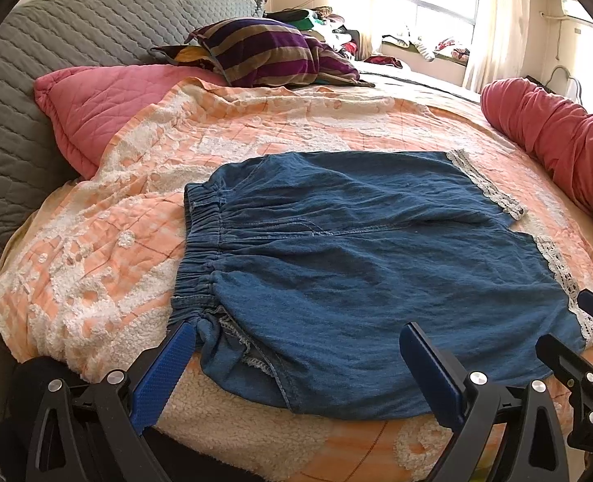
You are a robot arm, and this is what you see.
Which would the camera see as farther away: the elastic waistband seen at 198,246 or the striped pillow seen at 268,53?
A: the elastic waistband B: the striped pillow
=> B
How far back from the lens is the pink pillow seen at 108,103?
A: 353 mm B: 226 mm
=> A
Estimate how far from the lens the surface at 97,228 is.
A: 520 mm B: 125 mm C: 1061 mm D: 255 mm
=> D
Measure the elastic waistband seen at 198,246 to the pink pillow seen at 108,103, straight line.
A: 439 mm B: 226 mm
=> A
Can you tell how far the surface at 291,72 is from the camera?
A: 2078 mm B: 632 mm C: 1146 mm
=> B
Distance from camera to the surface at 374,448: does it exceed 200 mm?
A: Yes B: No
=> B
